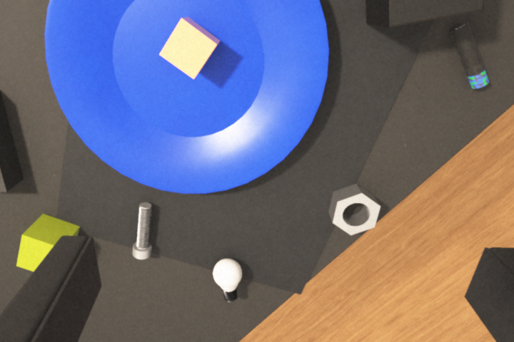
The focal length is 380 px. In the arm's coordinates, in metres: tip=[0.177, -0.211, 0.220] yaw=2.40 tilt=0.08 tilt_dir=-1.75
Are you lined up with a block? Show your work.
Block: at (189, 47)
Where the gripper would land: (263, 94)
Gap right in the picture ≈ -0.048 m
Gap up in the picture ≈ 0.032 m
Picture right, in the arm's axes = (cos(yaw), sin(yaw)) = (cos(2.40), sin(2.40)) = (-0.737, 0.675)
Picture up, in the arm's axes = (-sin(yaw), cos(yaw)) = (-0.675, -0.737)
Move = gap right × picture right + gap up × picture up = -0.048 × (-0.737, 0.675) + 0.032 × (-0.675, -0.737) = (0.014, -0.056) m
Target = tip + move = (0.177, -0.211) + (0.014, -0.056) = (0.191, -0.267) m
Distance to move = √(0.014² + (-0.056)²) = 0.058 m
Lined up (within 0.02 m)? 0.058 ≥ 0.02, so no
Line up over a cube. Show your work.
Cube: at (42, 240)
Where the gripper would land: (263, 94)
Gap right in the picture ≈ -0.167 m
Gap up in the picture ≈ -0.115 m
Picture right, in the arm's axes = (cos(yaw), sin(yaw)) = (cos(2.40), sin(2.40)) = (-0.737, 0.675)
Picture up, in the arm's axes = (-sin(yaw), cos(yaw)) = (-0.675, -0.737)
Move = gap right × picture right + gap up × picture up = -0.167 × (-0.737, 0.675) + (-0.115) × (-0.675, -0.737) = (0.201, -0.028) m
Target = tip + move = (0.177, -0.211) + (0.201, -0.028) = (0.378, -0.239) m
Distance to move = √(0.201² + (-0.028)²) = 0.203 m
Lined up to begin with (within 0.02 m)? 0.203 ≥ 0.02, so no
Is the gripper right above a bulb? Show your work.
Bulb: at (228, 277)
Where the gripper would land: (263, 94)
Gap right in the picture ≈ -0.021 m
Gap up in the picture ≈ -0.148 m
Picture right, in the arm's axes = (cos(yaw), sin(yaw)) = (cos(2.40), sin(2.40)) = (-0.737, 0.675)
Picture up, in the arm's axes = (-sin(yaw), cos(yaw)) = (-0.675, -0.737)
Move = gap right × picture right + gap up × picture up = -0.021 × (-0.737, 0.675) + (-0.148) × (-0.675, -0.737) = (0.115, 0.095) m
Target = tip + move = (0.177, -0.211) + (0.115, 0.095) = (0.292, -0.116) m
Distance to move = √(0.115² + 0.095²) = 0.149 m
Lined up (within 0.02 m)? 0.149 ≥ 0.02, so no
